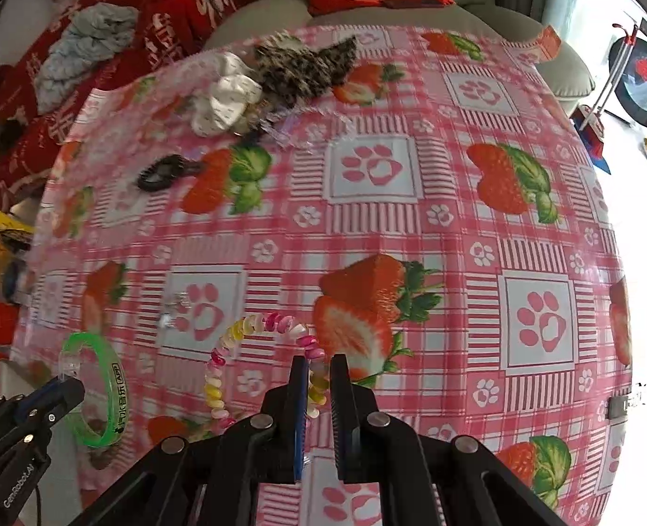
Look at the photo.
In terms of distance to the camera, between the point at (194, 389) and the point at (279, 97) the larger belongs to the point at (279, 97).
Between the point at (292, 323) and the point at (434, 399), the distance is 4.1 inches.
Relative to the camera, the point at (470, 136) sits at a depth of 8.8 inches.
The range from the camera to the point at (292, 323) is 5.2 inches.
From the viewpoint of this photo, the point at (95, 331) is 8.4 inches away.
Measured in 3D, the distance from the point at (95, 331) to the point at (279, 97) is 11.6 inches.
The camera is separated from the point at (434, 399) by 6.2 inches.
